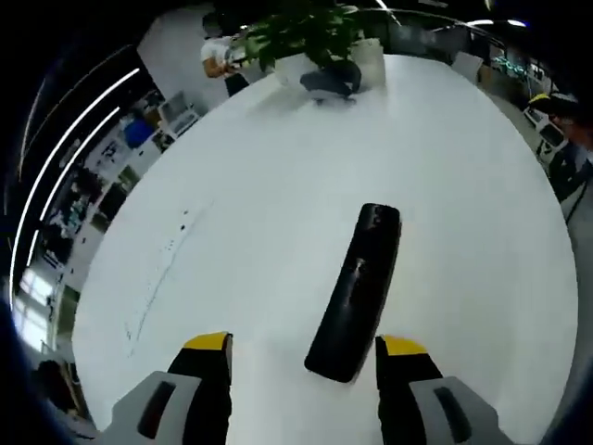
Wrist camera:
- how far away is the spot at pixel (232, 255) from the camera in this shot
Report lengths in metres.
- 0.208 m.
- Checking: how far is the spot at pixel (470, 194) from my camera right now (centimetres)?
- 16.5 cm.
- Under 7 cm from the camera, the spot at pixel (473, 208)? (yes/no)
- No.
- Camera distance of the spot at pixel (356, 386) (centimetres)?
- 11.3 cm.
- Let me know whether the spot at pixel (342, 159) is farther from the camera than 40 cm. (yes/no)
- No.
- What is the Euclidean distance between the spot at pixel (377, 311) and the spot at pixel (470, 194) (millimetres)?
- 176 mm.
